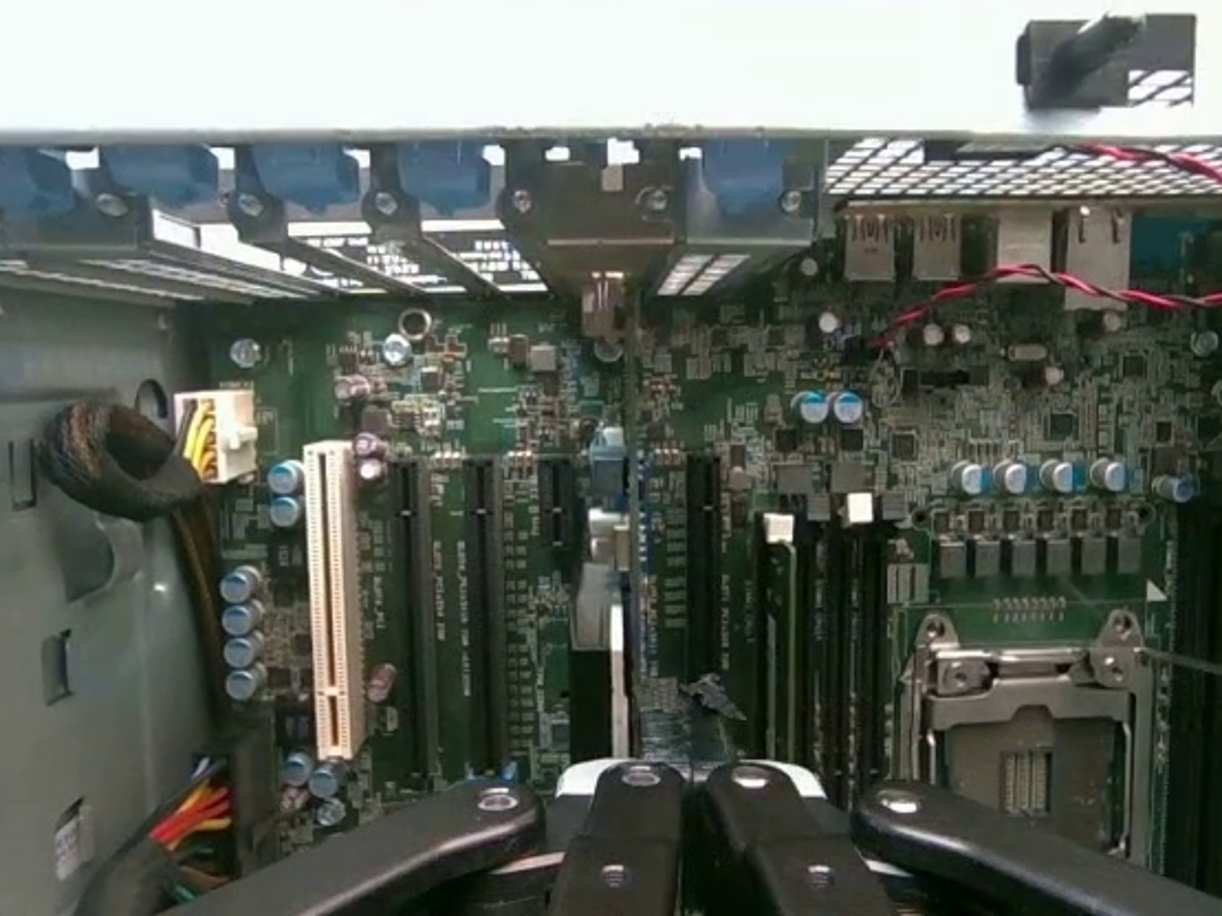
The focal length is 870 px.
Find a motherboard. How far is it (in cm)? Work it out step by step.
Pixel: (760, 527)
Opposite edges: (223, 521), (1176, 543)
Size in pixels = √((1176 − 223)² + (543 − 521)²) = 953 px
Real size ≈ 27.3 cm
Depth = focal length × real size / size in pixels = 870 × 27.3 / 953 = 24.9 cm
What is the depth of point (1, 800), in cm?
16.6
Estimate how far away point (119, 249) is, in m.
0.132
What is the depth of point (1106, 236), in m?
0.214
